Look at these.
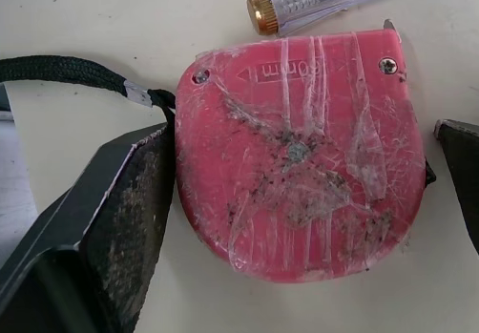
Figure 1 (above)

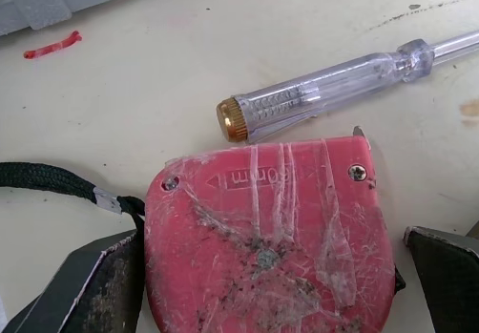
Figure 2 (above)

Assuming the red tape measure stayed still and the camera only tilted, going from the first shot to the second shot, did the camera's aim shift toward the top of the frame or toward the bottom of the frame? toward the top of the frame
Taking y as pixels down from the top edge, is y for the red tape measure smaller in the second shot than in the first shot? no
